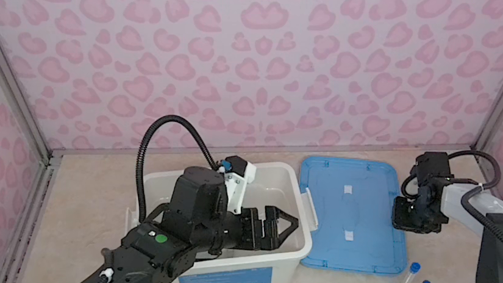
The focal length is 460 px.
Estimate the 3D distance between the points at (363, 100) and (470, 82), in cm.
26.0
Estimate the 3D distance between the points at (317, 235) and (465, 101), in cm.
52.5
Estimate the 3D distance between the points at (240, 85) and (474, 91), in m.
0.581
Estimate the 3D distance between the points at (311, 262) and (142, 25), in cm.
63.8
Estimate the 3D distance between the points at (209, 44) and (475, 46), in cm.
60.6
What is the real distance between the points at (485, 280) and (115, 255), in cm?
48.8
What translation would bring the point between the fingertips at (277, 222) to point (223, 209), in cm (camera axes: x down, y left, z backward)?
-2.5, 9.2, 4.3
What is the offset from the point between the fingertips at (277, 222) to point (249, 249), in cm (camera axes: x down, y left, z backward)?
3.3, 5.0, 9.4
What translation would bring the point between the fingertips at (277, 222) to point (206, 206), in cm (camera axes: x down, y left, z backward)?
-3.5, 11.1, 15.7
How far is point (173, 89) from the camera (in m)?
1.121
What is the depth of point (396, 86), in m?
1.120
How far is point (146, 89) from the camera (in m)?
1.119
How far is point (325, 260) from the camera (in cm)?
101.1
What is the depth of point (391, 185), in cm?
115.0
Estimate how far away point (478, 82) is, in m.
1.116
